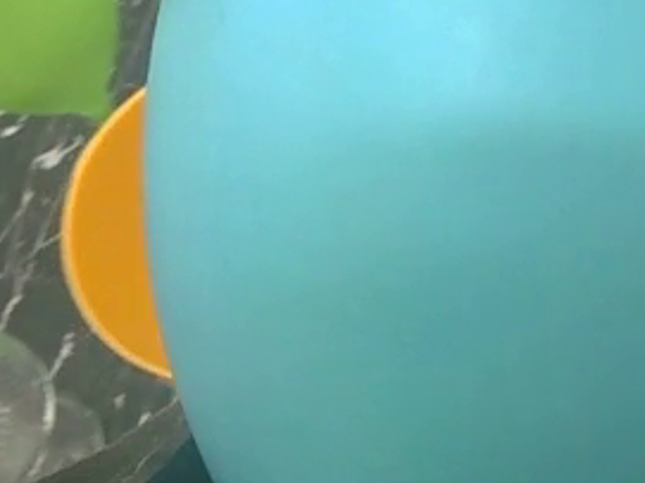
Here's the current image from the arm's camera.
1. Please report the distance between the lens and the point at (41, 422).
~365 millimeters
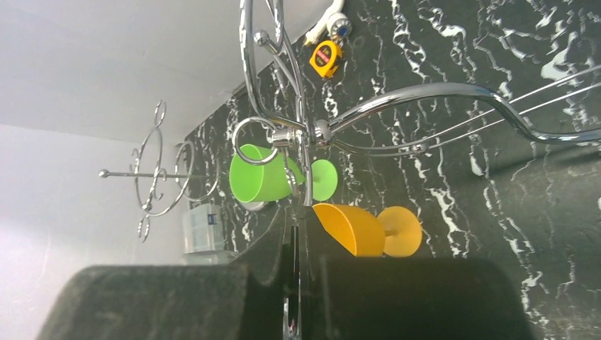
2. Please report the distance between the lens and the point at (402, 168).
~451 millimeters
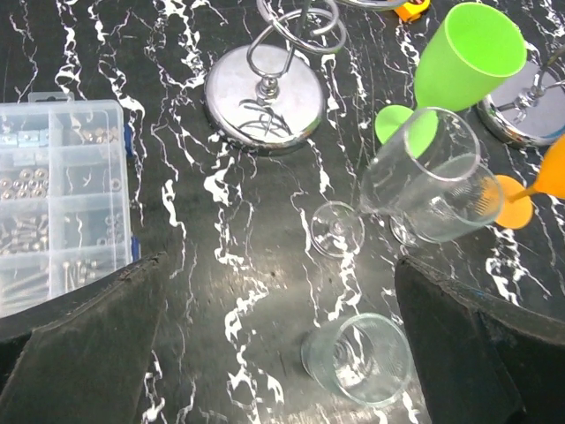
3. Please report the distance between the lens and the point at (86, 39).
~455 millimeters
